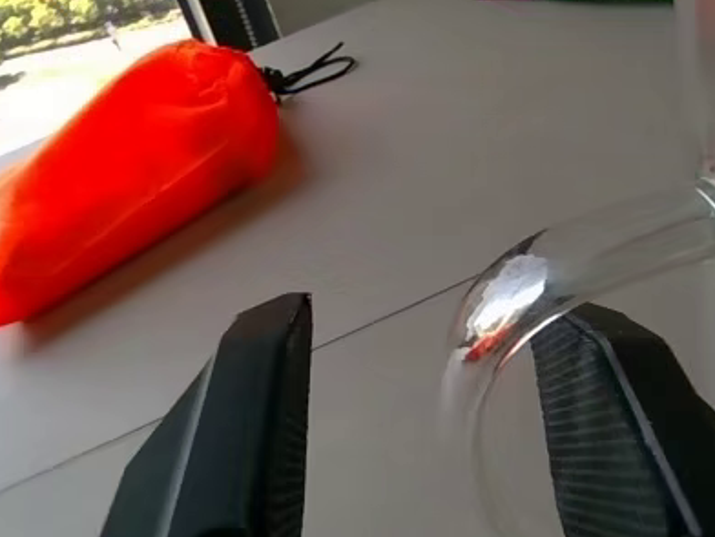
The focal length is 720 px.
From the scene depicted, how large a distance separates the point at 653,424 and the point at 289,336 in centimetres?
3.8

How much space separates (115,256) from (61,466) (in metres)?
0.125

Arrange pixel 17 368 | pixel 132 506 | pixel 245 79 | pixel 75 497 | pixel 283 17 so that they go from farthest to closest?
1. pixel 283 17
2. pixel 245 79
3. pixel 17 368
4. pixel 75 497
5. pixel 132 506

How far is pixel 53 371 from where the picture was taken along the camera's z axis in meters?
0.271

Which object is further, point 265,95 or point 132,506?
point 265,95

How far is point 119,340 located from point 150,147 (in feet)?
0.351

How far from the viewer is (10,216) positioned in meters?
0.317

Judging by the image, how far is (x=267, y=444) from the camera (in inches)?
2.56

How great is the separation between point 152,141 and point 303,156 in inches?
3.06

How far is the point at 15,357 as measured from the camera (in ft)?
0.945

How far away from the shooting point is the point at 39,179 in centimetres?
32.7

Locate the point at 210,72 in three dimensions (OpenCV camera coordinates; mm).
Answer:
(-74, -99, 364)

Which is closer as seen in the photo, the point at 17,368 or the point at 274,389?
the point at 274,389

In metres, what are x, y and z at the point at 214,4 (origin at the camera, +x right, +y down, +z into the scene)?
(-0.162, -0.298, 0.807)

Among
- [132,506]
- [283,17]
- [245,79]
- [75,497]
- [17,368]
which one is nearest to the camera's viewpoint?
[132,506]

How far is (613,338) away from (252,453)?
0.134 feet

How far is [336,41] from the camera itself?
1.799 ft

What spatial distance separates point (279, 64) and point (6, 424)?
1.169ft

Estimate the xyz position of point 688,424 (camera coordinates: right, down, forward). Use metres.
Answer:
(0.031, 0.015, 0.067)

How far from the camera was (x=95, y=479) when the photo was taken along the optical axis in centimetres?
21.2

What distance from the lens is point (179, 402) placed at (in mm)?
72

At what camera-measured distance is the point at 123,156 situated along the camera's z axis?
0.335 meters

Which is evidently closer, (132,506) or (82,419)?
(132,506)
